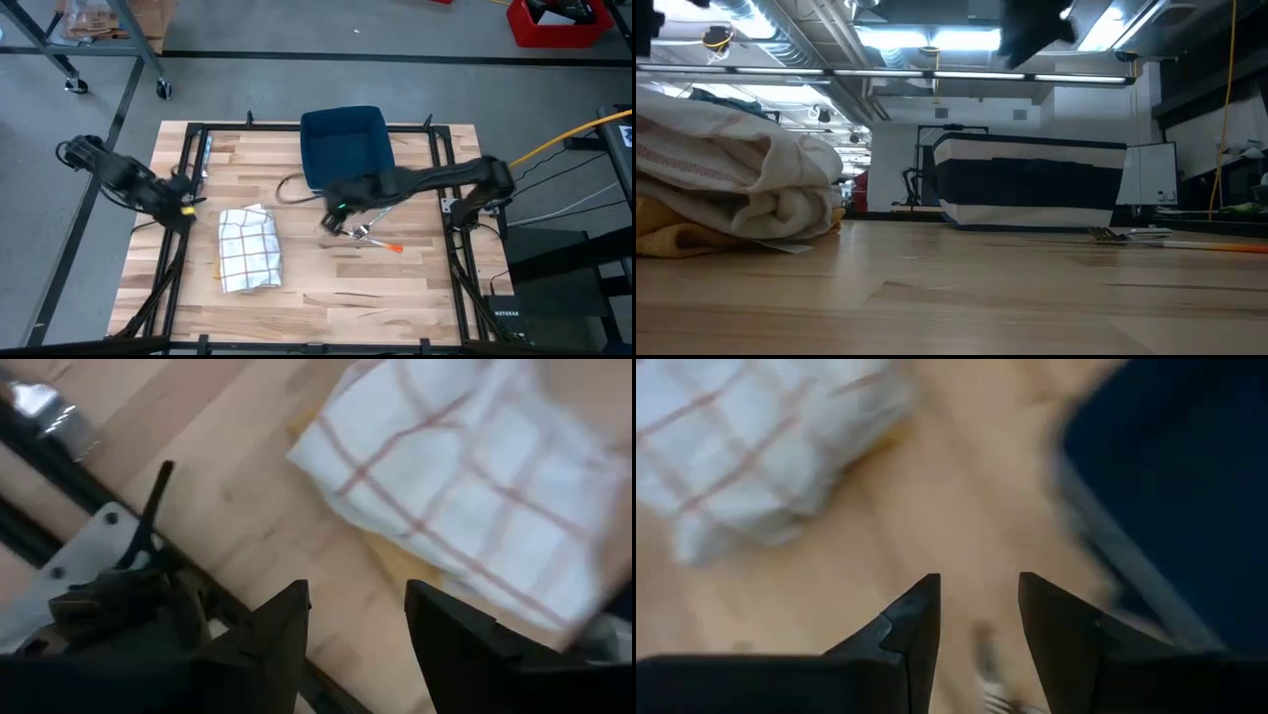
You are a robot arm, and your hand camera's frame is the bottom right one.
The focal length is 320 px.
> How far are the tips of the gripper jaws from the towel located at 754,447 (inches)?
Approximately 9.4 in.
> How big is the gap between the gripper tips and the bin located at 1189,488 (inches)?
Approximately 10.9 in.
